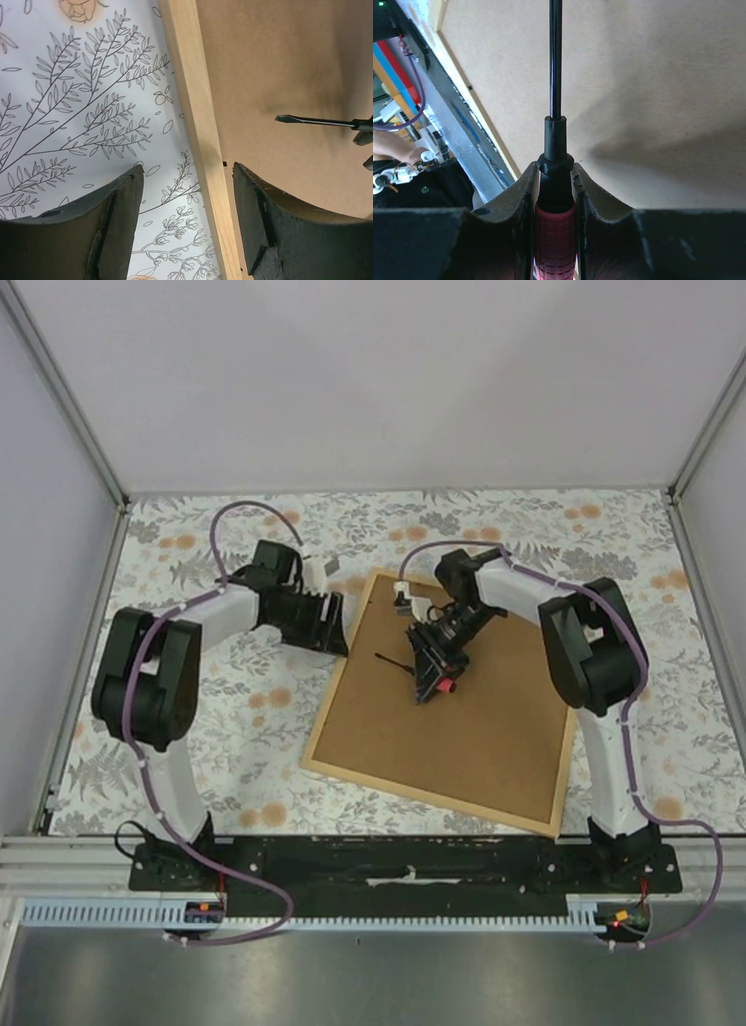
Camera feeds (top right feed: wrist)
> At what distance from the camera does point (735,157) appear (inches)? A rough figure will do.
3 in
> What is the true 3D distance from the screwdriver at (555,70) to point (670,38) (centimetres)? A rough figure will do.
4 cm
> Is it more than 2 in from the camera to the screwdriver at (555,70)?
Yes
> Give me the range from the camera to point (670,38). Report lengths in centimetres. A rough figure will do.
8 cm
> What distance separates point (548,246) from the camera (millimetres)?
107 mm
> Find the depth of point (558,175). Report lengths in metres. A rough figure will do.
0.11 m
